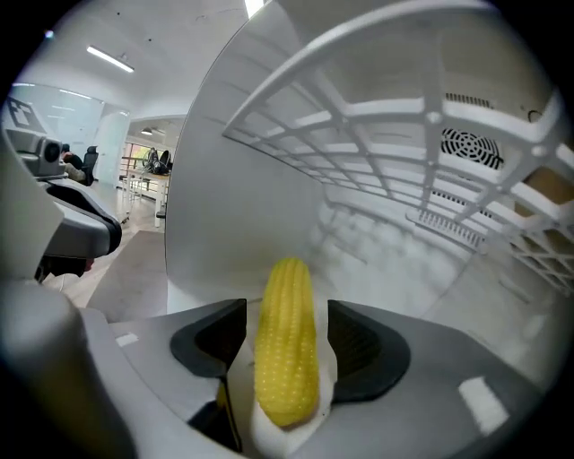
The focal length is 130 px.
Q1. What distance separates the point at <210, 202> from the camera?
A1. That's 0.124 m.

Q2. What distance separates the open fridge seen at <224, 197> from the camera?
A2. That's 0.131 m.

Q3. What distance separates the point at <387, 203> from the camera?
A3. That's 0.149 m.

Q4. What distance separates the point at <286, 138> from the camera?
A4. That's 0.086 m.

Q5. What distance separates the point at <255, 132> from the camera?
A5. That's 0.089 m.

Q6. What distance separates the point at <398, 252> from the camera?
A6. That's 0.136 m.

